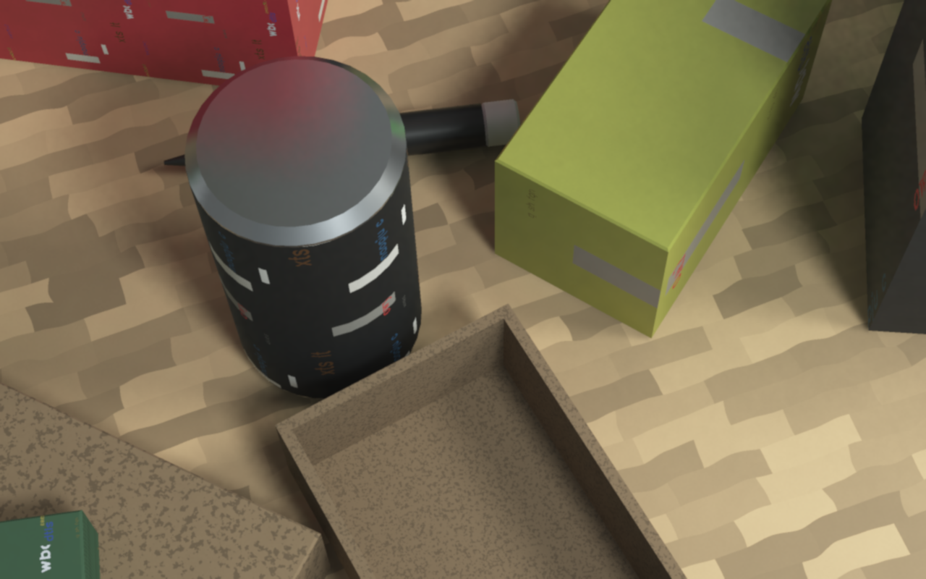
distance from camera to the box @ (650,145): 55 centimetres
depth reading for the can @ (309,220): 48 centimetres
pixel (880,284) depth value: 58 centimetres
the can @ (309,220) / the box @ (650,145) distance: 13 centimetres
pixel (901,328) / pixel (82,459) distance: 29 centimetres
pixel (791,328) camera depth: 60 centimetres
